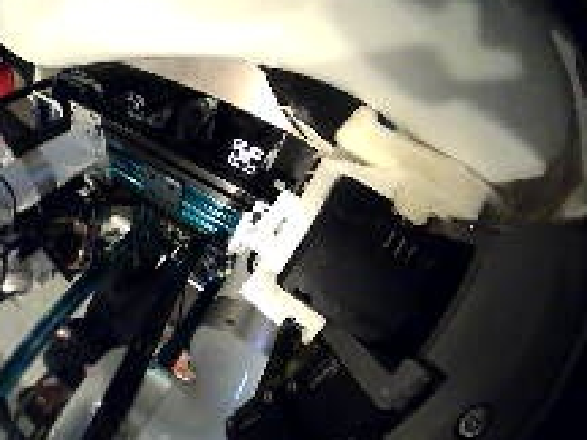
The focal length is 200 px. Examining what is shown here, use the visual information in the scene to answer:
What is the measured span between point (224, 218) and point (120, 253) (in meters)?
0.425

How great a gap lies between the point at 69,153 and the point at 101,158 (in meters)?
0.076

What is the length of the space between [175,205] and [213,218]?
0.260ft

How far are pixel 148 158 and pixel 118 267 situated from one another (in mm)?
406

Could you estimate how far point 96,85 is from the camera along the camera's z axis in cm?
40.7

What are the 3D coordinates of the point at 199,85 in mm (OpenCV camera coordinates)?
(-129, -201, 244)

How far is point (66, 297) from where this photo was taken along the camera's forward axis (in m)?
0.308

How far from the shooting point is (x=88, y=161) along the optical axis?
10.64 inches

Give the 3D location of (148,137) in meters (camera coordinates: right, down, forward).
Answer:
(-0.232, -0.136, 0.264)

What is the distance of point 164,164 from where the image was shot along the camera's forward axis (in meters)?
0.287

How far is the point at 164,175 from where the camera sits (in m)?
0.297

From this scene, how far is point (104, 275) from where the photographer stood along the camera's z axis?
0.414m

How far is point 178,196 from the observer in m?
0.321

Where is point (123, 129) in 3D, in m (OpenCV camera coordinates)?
(-0.289, -0.159, 0.256)

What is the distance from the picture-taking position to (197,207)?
0.341 meters

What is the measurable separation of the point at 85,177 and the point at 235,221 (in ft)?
1.227

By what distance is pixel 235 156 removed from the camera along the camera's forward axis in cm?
30.0
